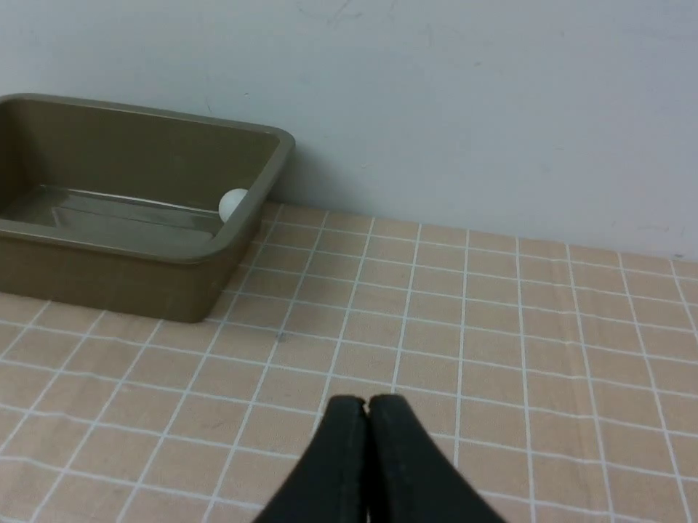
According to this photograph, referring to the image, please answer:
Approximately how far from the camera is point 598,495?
0.417 m

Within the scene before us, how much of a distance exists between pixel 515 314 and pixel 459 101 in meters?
0.199

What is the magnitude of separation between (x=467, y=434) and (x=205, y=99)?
1.343 ft

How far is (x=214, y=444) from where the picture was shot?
0.433 meters

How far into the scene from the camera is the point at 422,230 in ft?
2.183

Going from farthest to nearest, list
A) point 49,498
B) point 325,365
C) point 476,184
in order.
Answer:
point 476,184 > point 325,365 > point 49,498

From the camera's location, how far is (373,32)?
22.92 inches

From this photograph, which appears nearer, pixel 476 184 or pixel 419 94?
pixel 419 94

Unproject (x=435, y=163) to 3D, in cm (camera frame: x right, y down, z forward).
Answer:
(8.4, -9.5, 64.1)

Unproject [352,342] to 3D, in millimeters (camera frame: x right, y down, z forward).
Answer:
(3, 65, 522)

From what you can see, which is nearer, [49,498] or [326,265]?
[49,498]

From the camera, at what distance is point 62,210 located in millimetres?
653

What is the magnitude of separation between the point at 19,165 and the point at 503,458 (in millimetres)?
537

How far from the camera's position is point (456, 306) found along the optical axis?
56.7cm

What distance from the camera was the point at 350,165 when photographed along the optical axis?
0.661m

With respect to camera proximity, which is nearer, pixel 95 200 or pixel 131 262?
pixel 131 262

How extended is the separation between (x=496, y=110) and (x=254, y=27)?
0.761ft

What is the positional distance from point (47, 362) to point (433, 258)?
0.341m

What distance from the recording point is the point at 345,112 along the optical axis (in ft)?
2.068

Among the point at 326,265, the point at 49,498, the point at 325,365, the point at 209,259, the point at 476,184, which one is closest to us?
the point at 49,498

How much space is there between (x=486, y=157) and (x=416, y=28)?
0.137m

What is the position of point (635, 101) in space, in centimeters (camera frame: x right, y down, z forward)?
(24.6, -13.7, 57.2)

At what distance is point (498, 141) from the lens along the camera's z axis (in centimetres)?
61.6
